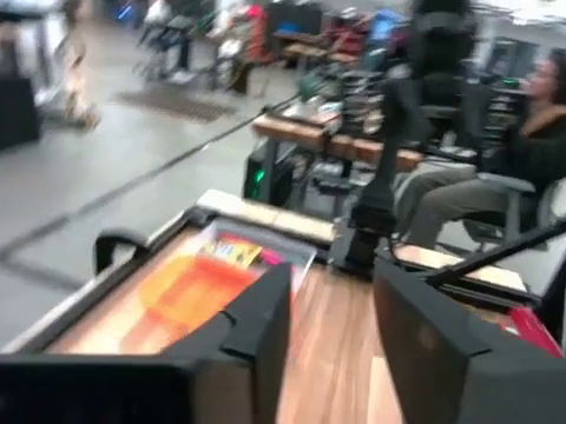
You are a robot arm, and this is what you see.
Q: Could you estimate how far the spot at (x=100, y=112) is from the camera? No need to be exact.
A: around 466 cm
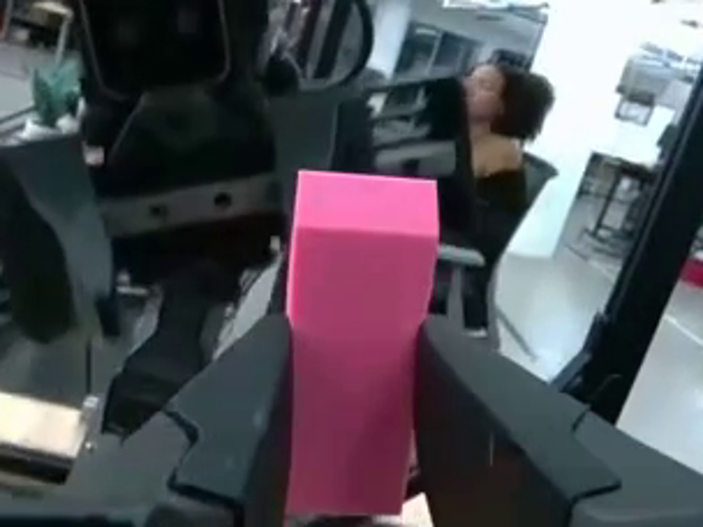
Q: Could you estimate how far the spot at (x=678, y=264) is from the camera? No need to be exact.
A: around 64 cm
